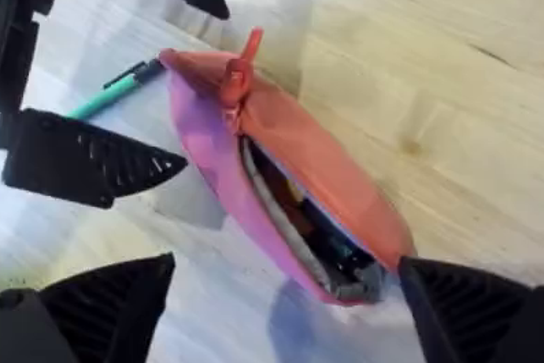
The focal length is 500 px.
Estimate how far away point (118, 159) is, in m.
0.283
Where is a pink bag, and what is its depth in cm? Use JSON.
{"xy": [237, 121], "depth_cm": 29.9}
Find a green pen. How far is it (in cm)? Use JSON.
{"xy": [143, 71], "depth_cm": 41.8}
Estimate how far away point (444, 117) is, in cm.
36.0
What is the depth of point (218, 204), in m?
0.398
